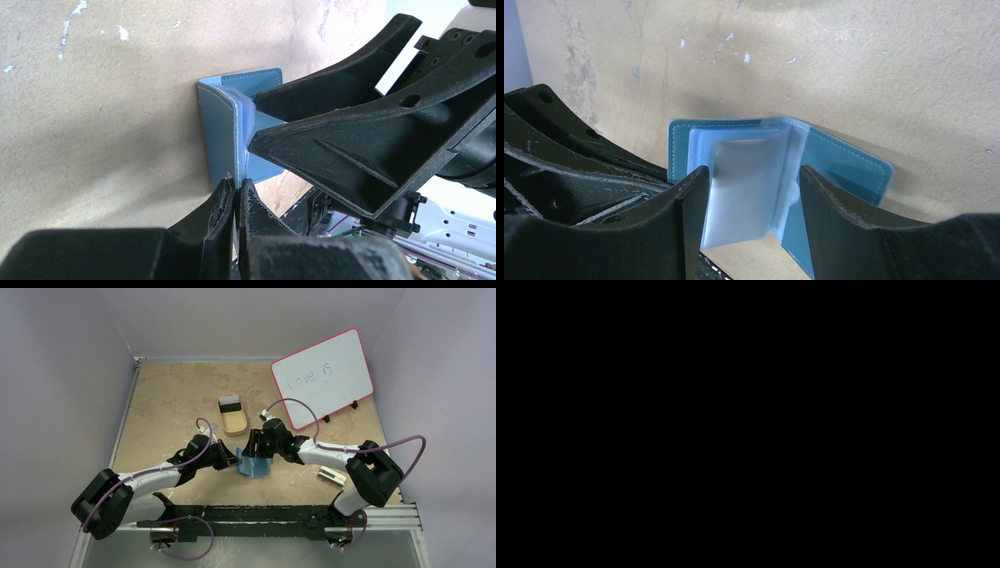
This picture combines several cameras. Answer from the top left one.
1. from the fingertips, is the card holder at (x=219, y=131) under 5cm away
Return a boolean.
true
